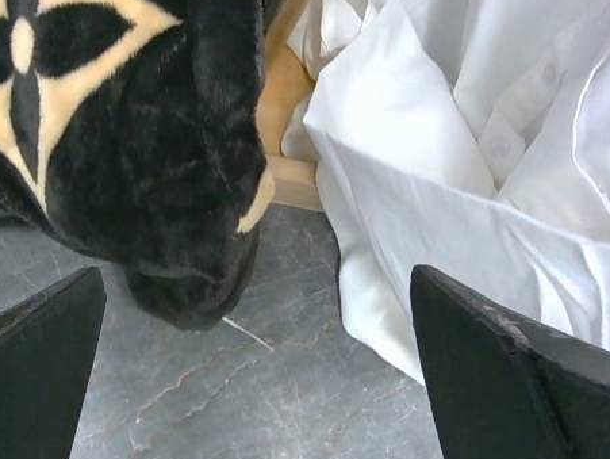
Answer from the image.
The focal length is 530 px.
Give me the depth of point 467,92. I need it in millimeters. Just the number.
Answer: 389
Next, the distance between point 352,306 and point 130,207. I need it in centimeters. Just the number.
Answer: 18.9
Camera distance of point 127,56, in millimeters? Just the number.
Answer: 244
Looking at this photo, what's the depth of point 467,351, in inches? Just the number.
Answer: 4.4
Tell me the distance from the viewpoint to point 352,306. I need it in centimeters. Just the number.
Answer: 39.4
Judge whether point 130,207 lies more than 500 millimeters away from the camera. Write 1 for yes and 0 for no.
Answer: 0
